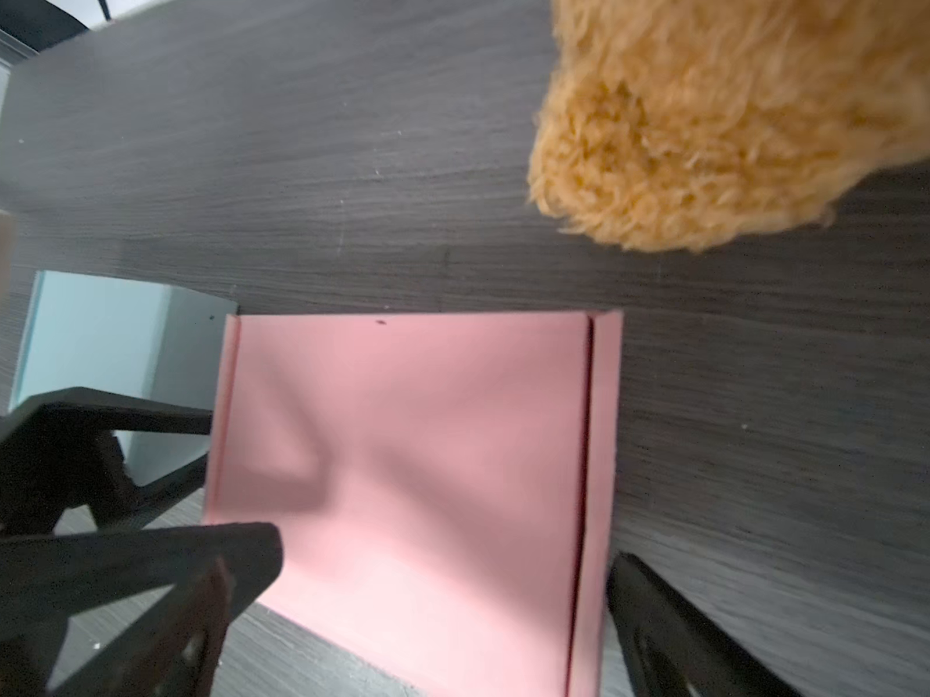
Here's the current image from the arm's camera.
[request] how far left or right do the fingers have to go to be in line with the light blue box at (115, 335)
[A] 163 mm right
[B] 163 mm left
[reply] [B] 163 mm left
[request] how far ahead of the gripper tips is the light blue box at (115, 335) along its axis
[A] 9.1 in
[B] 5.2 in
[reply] [B] 5.2 in
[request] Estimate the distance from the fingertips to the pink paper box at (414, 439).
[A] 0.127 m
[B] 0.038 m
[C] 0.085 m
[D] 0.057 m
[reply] [B] 0.038 m
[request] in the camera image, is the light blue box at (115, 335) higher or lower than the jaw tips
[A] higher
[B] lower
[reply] [A] higher
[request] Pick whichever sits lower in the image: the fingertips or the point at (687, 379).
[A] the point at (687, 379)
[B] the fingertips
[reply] [B] the fingertips
